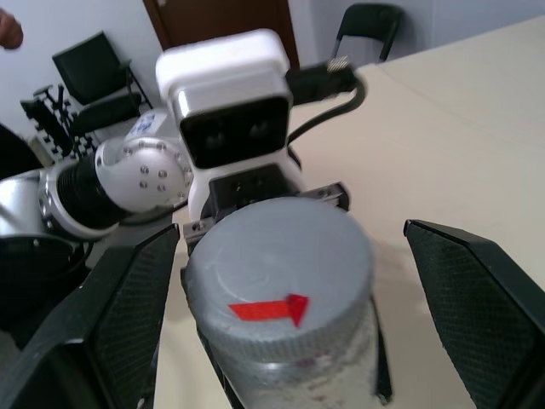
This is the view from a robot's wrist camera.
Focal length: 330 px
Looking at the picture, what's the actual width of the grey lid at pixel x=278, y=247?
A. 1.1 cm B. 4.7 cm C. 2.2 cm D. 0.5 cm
B
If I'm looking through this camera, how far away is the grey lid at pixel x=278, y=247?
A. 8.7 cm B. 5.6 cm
A
